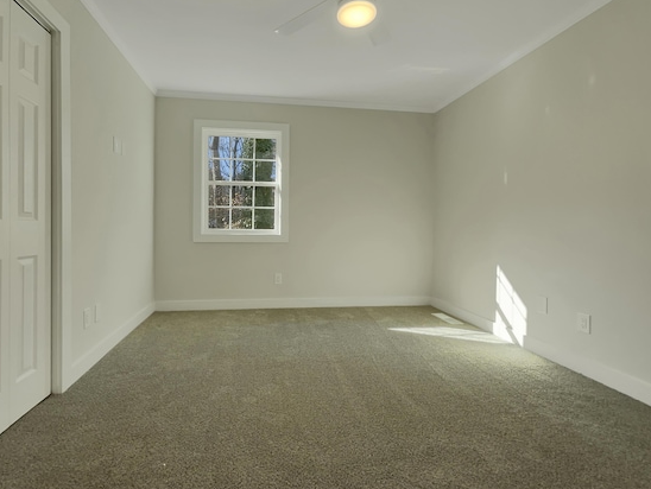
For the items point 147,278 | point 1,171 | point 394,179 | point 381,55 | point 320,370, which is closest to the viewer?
point 1,171

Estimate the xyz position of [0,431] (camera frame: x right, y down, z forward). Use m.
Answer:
(-1.48, 0.85, 1.61)

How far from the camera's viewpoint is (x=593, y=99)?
258 centimetres

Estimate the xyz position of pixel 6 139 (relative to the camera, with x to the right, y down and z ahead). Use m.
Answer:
(-1.48, -0.49, 1.66)

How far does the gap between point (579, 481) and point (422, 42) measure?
3.04 meters

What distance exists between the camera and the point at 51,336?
2034mm

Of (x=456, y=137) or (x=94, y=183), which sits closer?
(x=94, y=183)

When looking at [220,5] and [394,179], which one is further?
[394,179]

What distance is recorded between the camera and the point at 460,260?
166 inches

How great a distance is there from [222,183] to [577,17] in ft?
11.6

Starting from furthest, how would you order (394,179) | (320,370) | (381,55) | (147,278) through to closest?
(394,179), (147,278), (381,55), (320,370)

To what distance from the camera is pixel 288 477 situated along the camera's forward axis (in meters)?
1.40

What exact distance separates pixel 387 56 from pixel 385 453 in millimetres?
3103

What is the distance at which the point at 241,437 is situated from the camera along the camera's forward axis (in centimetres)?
167

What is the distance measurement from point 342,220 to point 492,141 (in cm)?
181

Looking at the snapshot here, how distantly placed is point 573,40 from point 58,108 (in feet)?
11.1

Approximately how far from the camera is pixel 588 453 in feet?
5.40

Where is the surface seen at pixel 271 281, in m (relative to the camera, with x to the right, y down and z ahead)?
(-0.66, 0.45, 4.47)

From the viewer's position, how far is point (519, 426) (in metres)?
1.86

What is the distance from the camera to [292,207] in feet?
14.7

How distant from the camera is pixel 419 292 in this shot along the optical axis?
483 centimetres

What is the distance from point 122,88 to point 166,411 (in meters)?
2.68
